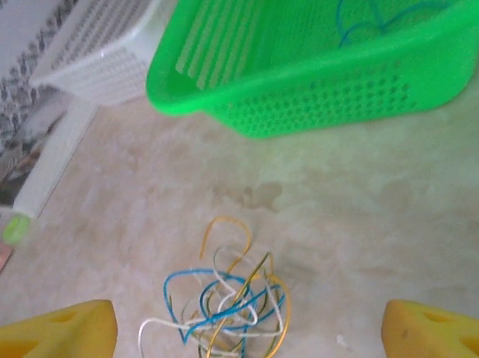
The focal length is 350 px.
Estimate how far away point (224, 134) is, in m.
0.359
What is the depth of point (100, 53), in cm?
37.0
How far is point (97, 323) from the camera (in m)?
0.083
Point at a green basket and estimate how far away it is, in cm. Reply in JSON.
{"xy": [276, 52], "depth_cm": 37.2}
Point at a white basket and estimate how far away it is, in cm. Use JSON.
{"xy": [97, 59], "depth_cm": 38.1}
